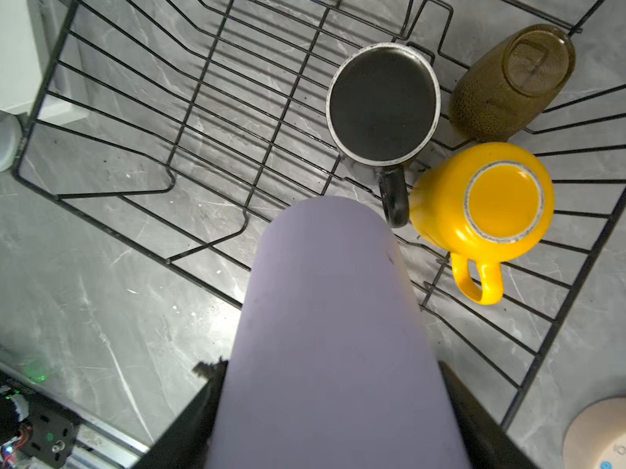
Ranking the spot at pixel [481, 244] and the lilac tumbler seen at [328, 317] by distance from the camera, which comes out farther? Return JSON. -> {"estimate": "spot at pixel [481, 244]"}
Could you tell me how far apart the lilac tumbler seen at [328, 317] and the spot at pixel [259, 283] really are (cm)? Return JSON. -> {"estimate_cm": 3.4}
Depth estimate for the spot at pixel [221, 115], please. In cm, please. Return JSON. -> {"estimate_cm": 33.1}
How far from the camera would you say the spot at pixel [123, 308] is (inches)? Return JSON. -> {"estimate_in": 14.9}
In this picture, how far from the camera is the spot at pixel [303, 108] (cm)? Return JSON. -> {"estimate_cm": 31.0}
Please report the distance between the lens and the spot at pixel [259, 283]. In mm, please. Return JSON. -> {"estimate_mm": 97}
